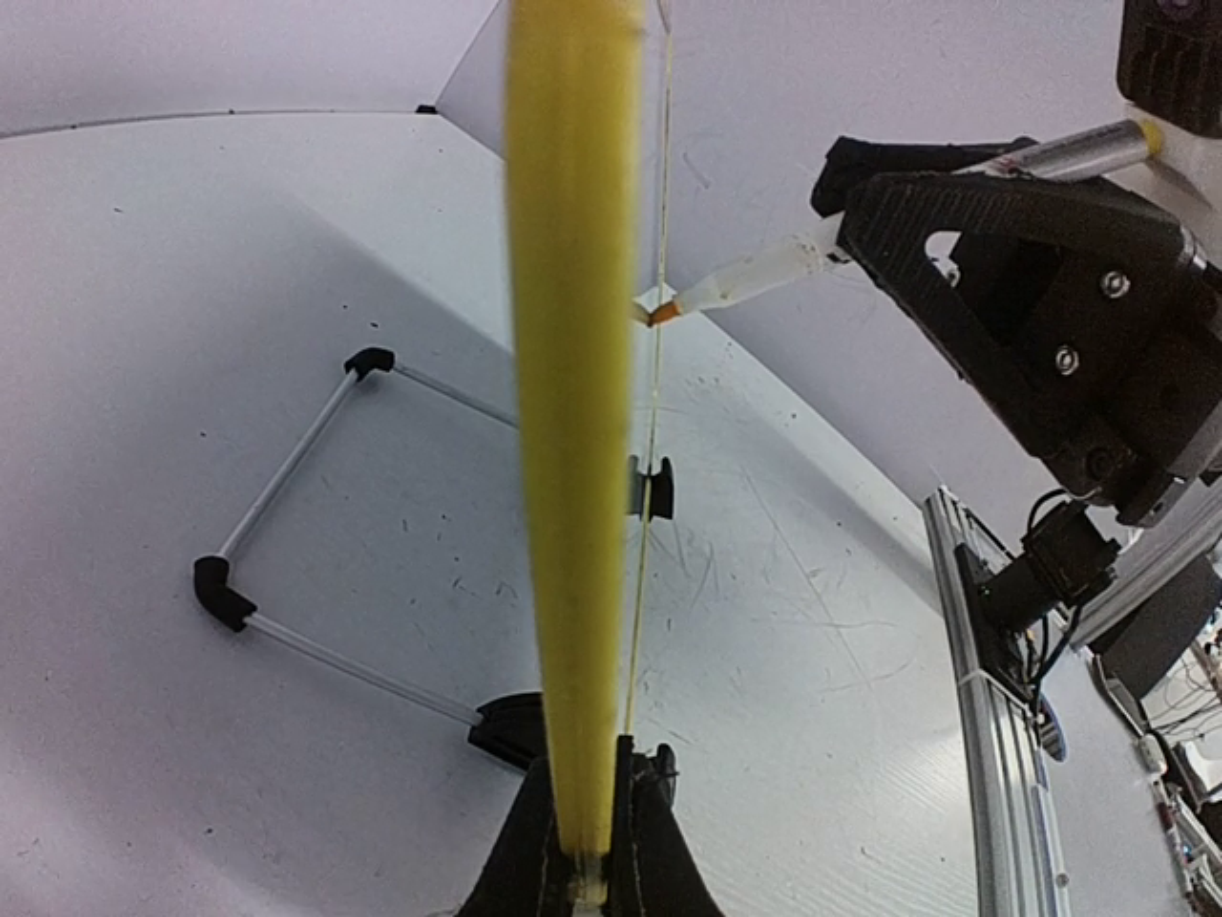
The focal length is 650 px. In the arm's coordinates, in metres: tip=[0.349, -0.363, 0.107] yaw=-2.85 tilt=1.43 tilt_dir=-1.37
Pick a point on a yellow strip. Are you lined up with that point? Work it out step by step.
Yellow strip: pixel (596, 211)
Spot straight below the gripper: (387, 898)
Error right in the picture ≈ -0.047 m (as if seen from straight overhead; perspective puts the point's pixel right of the landing spot)
Error up in the picture ≈ -0.010 m (as if seen from straight overhead; perspective puts the point's pixel above the landing spot)
Picture right, in the arm's axes = (cos(yaw), sin(yaw)) = (cos(-2.85), sin(-2.85)) = (-0.958, -0.287)
Picture up, in the arm's axes = (-sin(yaw), cos(yaw)) = (0.287, -0.958)
Move = error right * picture right + error up * picture up = -0.047 * (-0.958, -0.287) + (-0.010) * (0.287, -0.958) = (0.042, 0.023) m
Goal = tip + move = (0.349, -0.363) + (0.042, 0.023) = (0.391, -0.340) m
Length of the move = sqrt(0.042^2 + 0.023^2) = 0.048 m
Lined up (within 0.02 m)? 0.048 >= 0.02, so no
